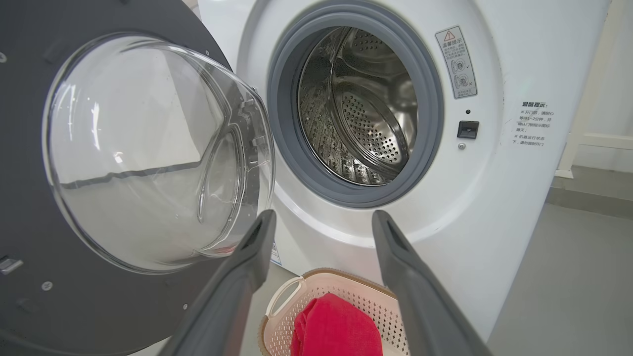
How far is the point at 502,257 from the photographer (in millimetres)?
351

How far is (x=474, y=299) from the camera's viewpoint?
0.410m

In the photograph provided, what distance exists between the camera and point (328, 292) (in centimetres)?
61.3

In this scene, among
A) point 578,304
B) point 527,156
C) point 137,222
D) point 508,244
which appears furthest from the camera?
point 578,304

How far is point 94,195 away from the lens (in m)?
0.214

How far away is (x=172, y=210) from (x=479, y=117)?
0.399 meters

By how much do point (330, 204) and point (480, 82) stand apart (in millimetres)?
349

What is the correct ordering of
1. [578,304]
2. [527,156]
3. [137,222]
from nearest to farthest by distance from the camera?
[137,222] < [527,156] < [578,304]

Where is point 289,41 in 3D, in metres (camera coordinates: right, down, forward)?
(-0.045, -0.281, 0.422)

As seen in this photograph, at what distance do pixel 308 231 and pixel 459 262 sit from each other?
1.096ft

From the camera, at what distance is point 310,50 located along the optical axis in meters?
0.484

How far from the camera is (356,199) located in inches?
19.45

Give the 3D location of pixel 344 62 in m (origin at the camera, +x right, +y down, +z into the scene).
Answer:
(0.094, -0.442, 0.767)

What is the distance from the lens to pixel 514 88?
260 mm

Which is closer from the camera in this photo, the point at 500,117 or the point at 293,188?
the point at 500,117

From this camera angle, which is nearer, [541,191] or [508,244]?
[541,191]

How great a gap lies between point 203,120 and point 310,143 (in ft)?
1.171

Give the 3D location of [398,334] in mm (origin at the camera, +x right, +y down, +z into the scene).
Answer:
(184, 300, 531)

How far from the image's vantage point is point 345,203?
1.694 feet

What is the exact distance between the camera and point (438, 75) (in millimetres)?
318

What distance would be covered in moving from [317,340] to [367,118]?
2.186 ft

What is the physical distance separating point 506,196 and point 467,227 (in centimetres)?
7.2

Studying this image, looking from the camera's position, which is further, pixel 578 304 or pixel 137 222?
pixel 578 304
